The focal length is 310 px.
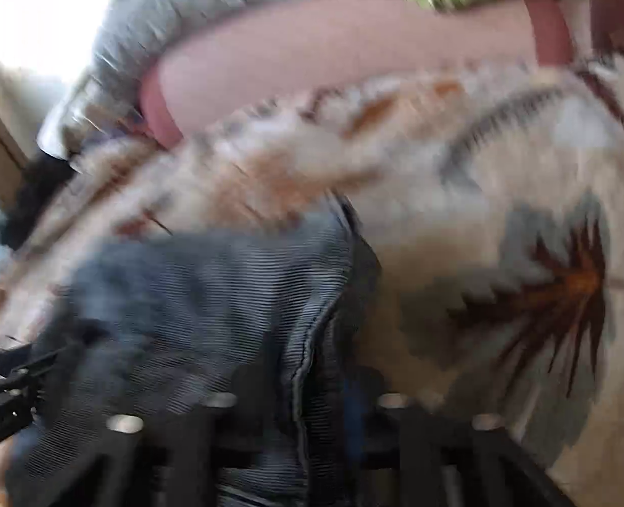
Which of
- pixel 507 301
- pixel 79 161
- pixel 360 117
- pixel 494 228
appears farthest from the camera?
pixel 79 161

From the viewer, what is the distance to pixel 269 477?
0.096 metres

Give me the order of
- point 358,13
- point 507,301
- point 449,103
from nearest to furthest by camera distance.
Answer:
point 507,301, point 449,103, point 358,13

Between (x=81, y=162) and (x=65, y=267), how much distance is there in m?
0.398

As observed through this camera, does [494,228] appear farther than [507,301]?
Yes

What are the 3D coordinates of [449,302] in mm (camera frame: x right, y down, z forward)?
(68, 23, 140)

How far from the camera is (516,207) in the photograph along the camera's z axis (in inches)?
6.29

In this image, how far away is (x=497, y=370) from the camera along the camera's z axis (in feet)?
0.360

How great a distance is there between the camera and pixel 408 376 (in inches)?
4.91

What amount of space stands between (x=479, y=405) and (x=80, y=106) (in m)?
0.813

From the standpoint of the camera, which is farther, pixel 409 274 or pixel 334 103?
pixel 334 103

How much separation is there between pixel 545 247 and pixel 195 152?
430 mm

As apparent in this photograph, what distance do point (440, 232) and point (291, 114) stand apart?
0.290m

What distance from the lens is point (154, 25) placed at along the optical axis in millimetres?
377

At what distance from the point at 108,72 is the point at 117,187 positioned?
0.825 feet

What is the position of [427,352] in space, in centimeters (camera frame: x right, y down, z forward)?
(5.3, 4.4, 12.9)

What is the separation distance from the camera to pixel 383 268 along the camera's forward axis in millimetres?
168

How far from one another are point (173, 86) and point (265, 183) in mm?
370

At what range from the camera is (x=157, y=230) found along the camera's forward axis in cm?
28.8

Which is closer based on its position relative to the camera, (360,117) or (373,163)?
(373,163)

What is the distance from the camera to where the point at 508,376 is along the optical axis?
106 mm

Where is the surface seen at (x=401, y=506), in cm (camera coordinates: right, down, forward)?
(1.9, 5.0, 4.5)

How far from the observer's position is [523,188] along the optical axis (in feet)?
0.547
